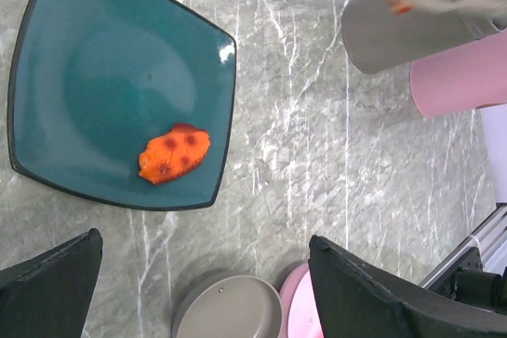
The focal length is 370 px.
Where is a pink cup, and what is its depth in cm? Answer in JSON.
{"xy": [467, 71], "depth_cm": 50.8}
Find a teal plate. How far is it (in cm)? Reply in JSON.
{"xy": [61, 85], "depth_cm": 27.1}
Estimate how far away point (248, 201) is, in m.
0.389
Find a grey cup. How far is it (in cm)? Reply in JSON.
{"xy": [396, 33], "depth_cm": 43.2}
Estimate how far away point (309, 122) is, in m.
0.443
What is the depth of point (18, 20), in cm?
27.0
